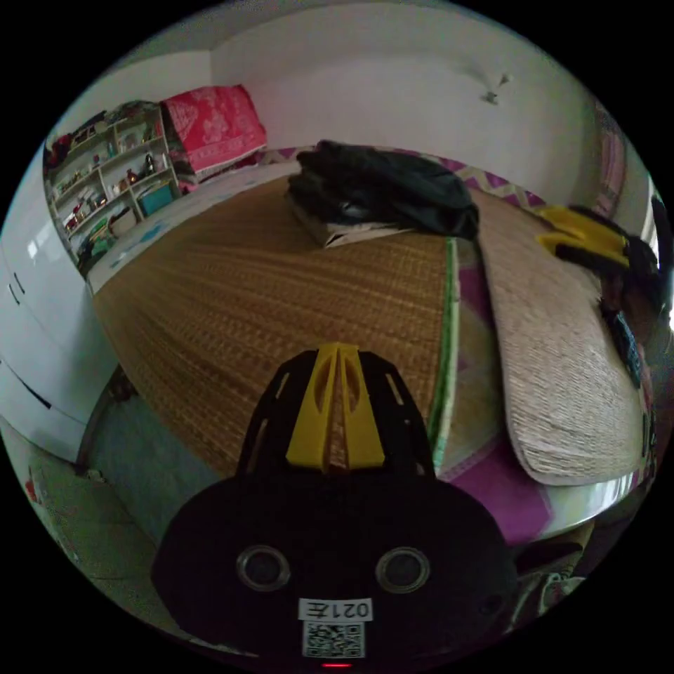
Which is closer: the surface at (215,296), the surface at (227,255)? the surface at (215,296)
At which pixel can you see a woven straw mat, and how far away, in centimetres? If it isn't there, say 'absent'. (246,295), 29.7 centimeters
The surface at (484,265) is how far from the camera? 37.0 centimeters
